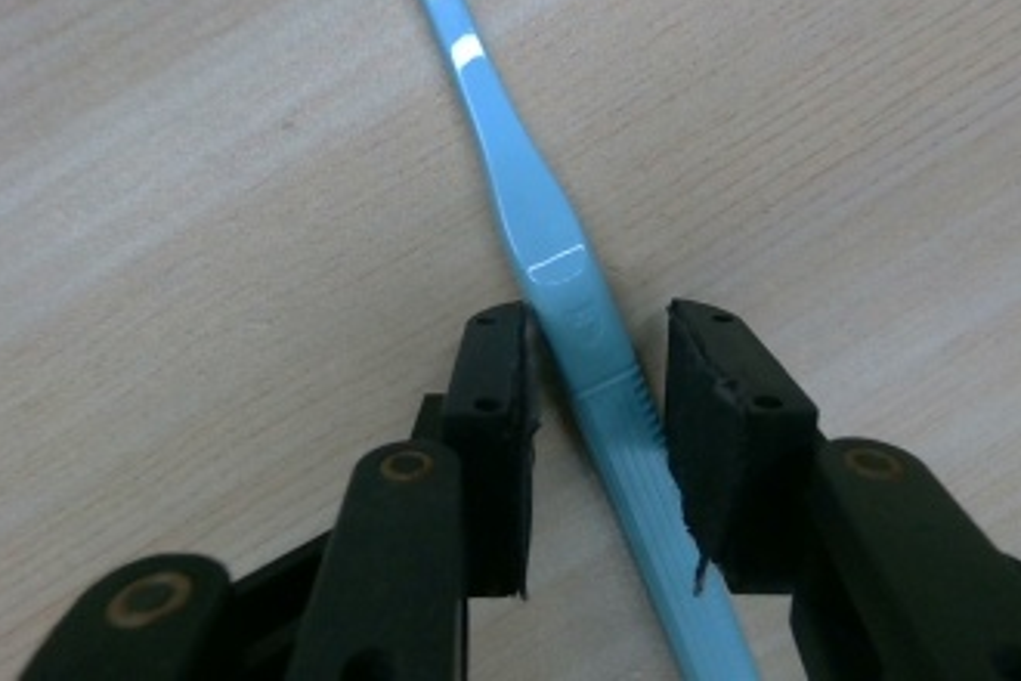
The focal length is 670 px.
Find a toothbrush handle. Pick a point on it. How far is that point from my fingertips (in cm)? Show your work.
Where the fingertips would meet: pixel (601, 354), depth ≈ 11.4 cm
Toothbrush handle: pixel (508, 137), depth ≈ 10.3 cm
Ahead = object depth - fingertip depth = 10.3 - 11.4 = -1.1 cm
Right of the fingertips ≈ -1.5 cm
Down from the fingertips ≈ -3.4 cm
Total distance = √(ahead² + right² + down²) = √((-1.1)² + (-1.5)² + (-3.4)²) = 3.9 cm
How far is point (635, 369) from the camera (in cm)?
10.4
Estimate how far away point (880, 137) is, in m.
0.111
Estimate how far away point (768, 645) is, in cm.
11.5
